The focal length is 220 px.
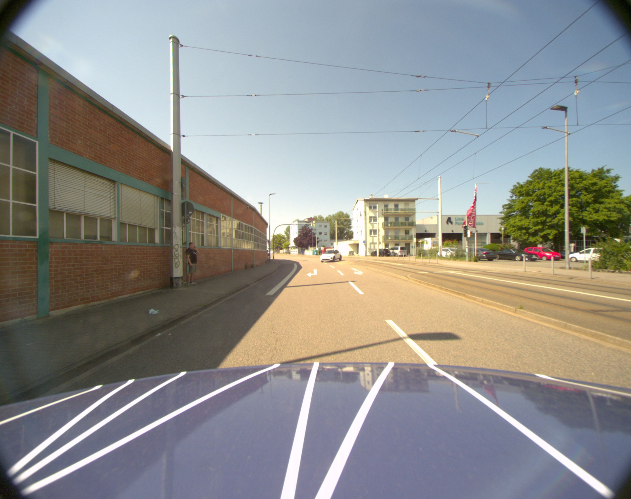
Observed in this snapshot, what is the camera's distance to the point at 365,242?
149 feet

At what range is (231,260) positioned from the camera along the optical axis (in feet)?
47.3

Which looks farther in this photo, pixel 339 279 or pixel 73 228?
pixel 339 279

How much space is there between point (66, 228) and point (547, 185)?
42.3m

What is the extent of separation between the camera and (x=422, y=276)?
12.1 metres

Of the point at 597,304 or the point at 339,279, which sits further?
the point at 339,279

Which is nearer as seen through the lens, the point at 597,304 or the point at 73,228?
the point at 73,228

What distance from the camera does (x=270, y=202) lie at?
30.5 metres

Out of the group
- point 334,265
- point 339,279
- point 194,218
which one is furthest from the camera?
point 334,265

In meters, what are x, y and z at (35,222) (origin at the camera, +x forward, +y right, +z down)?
(4.45, -5.64, -0.58)

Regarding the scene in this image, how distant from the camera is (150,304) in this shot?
21.3ft

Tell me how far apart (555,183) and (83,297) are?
43510mm

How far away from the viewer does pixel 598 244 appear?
11535 mm

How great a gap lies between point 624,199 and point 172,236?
42.9 metres

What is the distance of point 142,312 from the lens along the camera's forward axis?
575 centimetres

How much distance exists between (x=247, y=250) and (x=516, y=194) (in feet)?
131

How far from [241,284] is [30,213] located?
7.00 meters

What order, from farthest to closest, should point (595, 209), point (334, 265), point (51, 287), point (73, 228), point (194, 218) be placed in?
point (595, 209)
point (334, 265)
point (194, 218)
point (73, 228)
point (51, 287)

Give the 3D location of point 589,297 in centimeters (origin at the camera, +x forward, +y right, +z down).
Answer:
(647, 797, 133)

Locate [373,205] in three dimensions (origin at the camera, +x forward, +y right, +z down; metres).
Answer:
(46.34, 11.78, -9.69)

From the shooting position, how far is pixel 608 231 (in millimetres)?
25760

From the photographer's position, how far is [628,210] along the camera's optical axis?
25.4m

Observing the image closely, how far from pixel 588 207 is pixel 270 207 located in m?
38.0
